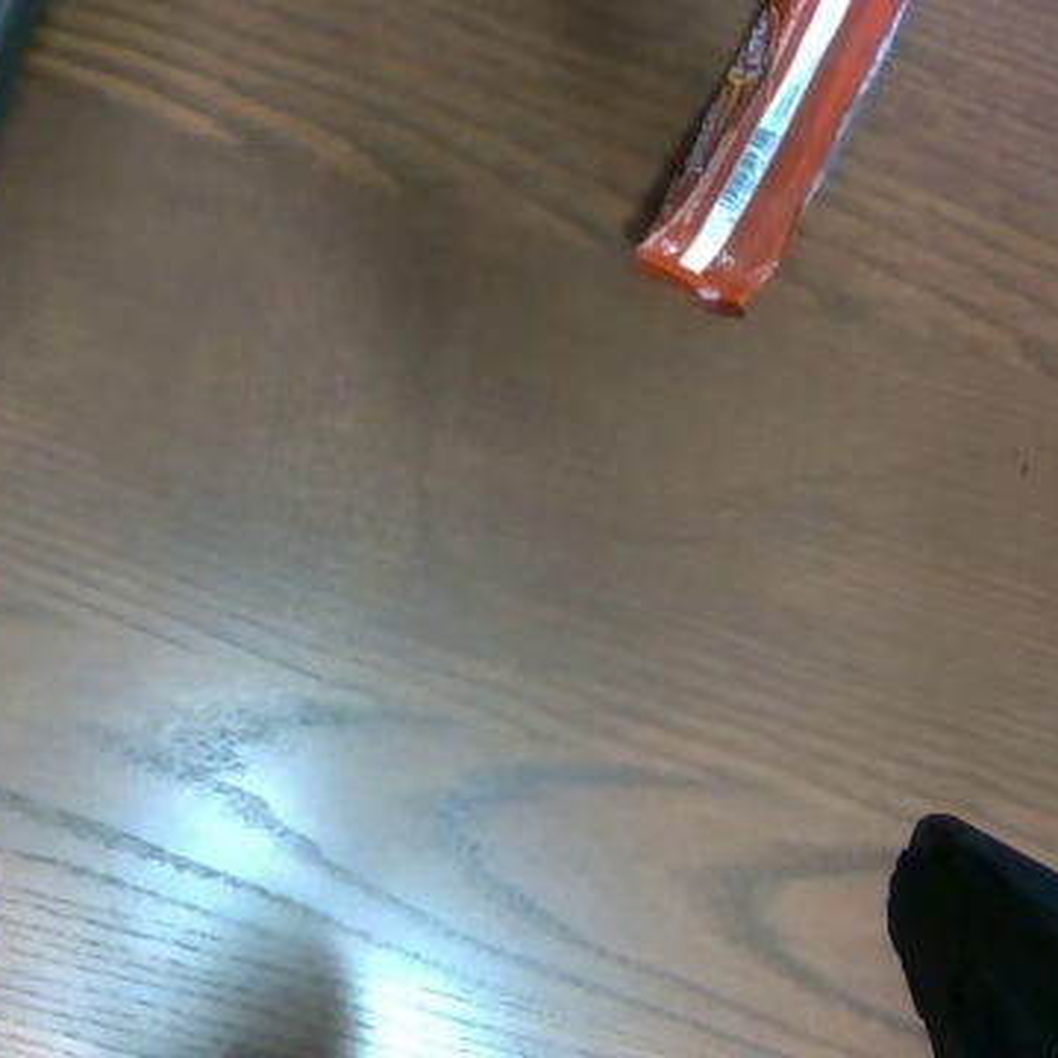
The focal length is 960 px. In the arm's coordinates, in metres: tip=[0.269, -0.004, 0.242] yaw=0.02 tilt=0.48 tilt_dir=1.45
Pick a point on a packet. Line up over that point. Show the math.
Packet: pixel (812, 57)
Going straight down, the gripper lands at: (378, 633)
Offset right in the picture ≈ 0.144 m
Offset up in the picture ≈ 0.201 m
Picture right, in the arm's axes = (cos(yaw), sin(yaw)) = (cos(0.02), sin(0.02)) = (1.000, 0.020)
Picture up, in the arm's axes = (-sin(yaw), cos(yaw)) = (-0.020, 1.000)
Move = offset right · picture right + offset up · picture up = 0.144 · (1.000, 0.020) + 0.201 · (-0.020, 1.000) = (0.140, 0.204) m
New position = tip + move = (0.269, -0.004) + (0.140, 0.204) = (0.409, 0.200) m
Distance to move = √(0.140² + 0.204²) = 0.247 m
Lined up before the move (within 0.02 m)? 0.247 ≥ 0.02, so no
